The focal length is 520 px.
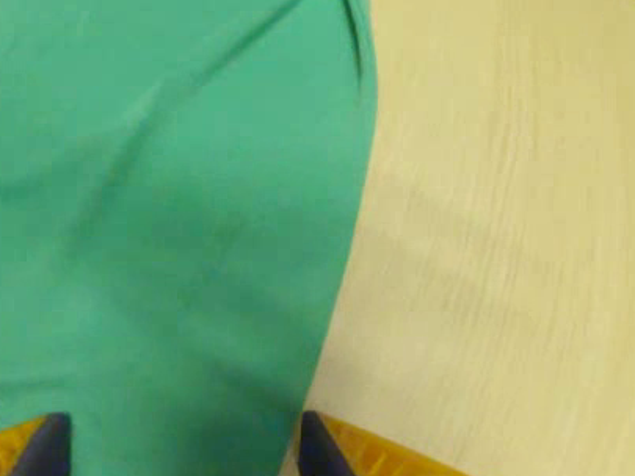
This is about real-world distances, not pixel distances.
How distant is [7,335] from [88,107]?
0.352 ft

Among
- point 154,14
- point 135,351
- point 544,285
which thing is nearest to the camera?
point 135,351

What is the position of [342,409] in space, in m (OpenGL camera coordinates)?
(0.010, -0.060, -0.150)

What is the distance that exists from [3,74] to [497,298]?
0.231 meters

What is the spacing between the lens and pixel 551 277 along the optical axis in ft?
0.634

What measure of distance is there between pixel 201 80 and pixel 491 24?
19.3 centimetres

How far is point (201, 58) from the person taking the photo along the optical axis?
20.4 cm

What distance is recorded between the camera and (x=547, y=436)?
0.161m

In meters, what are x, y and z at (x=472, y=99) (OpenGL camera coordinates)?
(0.080, 0.074, -0.232)

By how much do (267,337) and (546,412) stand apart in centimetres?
11.3

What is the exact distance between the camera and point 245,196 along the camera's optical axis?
0.575 ft

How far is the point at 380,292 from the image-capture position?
0.172 meters

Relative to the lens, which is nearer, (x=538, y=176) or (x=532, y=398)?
(x=532, y=398)

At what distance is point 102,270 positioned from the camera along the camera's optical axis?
0.493 feet

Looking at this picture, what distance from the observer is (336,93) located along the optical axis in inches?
8.29

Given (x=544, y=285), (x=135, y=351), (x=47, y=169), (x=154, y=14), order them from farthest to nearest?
1. (x=154, y=14)
2. (x=544, y=285)
3. (x=47, y=169)
4. (x=135, y=351)

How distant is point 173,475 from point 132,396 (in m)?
0.030

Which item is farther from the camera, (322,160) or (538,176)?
(538,176)

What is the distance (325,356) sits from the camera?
0.513ft

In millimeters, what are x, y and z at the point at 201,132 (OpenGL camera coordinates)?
(-43, 46, -184)

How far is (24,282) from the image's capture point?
0.142m

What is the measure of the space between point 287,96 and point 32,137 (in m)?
0.106

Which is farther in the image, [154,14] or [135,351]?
[154,14]
